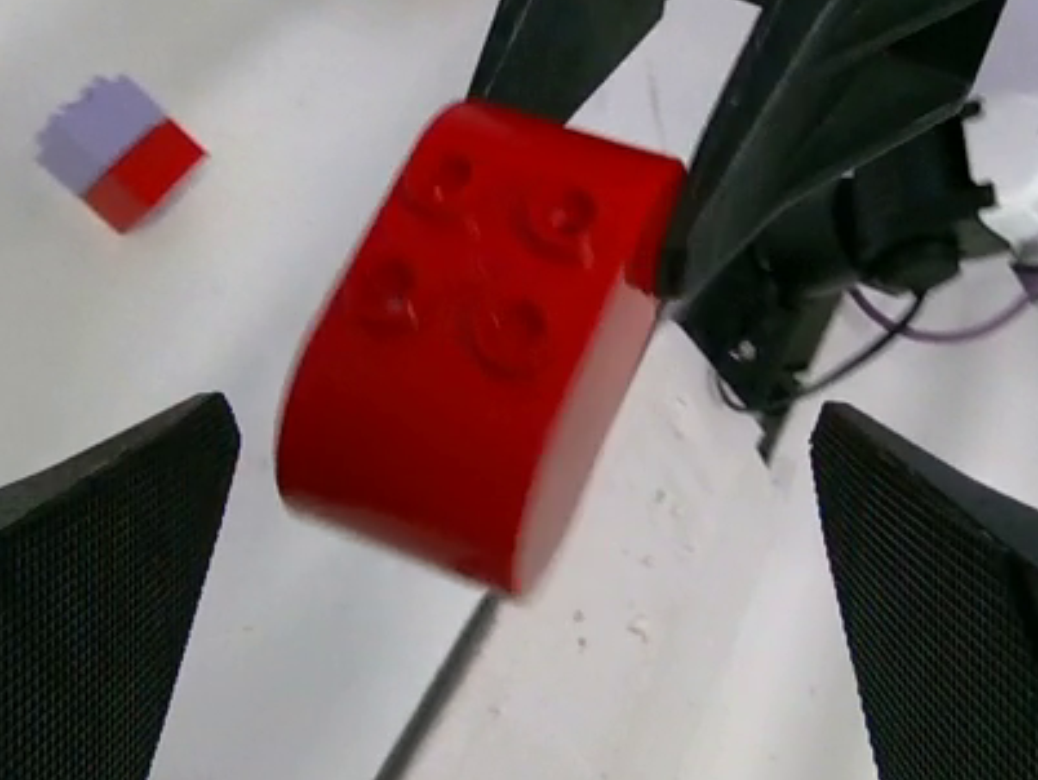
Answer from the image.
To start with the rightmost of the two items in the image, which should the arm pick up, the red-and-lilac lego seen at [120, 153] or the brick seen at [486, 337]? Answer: The brick
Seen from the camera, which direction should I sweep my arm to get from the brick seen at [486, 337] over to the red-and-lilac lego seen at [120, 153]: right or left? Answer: Left
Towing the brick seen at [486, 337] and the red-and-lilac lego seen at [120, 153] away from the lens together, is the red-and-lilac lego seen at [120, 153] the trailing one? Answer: No
